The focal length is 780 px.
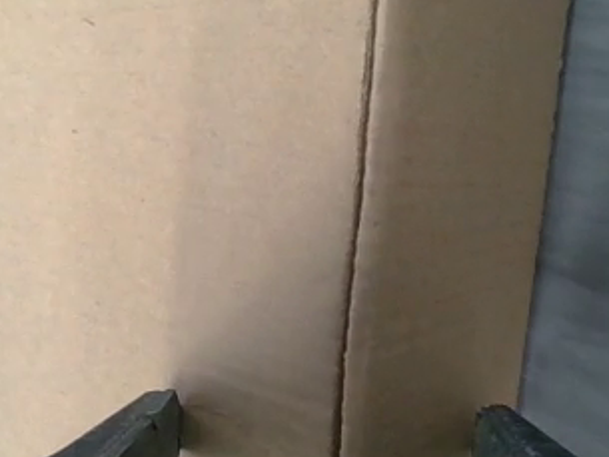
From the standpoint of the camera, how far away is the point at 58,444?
182 mm

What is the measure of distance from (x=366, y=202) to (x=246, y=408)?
4.5 cm

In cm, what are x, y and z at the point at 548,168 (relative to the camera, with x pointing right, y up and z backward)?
(5.0, 1.2, -16.0)

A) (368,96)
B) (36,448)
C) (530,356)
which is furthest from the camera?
(36,448)

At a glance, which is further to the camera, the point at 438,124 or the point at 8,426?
the point at 8,426

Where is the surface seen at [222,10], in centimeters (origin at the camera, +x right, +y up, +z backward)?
(-1.4, 3.7, -14.0)

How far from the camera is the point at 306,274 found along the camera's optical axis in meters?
0.13

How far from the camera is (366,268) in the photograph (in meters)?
0.12

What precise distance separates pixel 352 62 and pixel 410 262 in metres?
0.03

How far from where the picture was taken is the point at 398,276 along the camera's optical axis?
127mm

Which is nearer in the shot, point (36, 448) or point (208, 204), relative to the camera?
point (208, 204)

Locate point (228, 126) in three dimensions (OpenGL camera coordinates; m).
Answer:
(-0.013, 0.017, -0.140)

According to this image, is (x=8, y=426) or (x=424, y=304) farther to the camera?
(x=8, y=426)

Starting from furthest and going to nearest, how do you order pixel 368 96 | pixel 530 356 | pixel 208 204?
pixel 530 356, pixel 208 204, pixel 368 96

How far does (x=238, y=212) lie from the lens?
139 millimetres

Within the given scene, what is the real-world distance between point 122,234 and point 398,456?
0.233 feet

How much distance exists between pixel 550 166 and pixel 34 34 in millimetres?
113

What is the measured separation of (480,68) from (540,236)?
4.2cm

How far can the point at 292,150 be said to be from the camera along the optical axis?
0.428 feet

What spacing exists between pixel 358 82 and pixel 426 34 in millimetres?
14

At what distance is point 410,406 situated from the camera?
135 mm

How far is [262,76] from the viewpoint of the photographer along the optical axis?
0.13m

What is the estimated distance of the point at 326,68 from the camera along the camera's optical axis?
125 millimetres
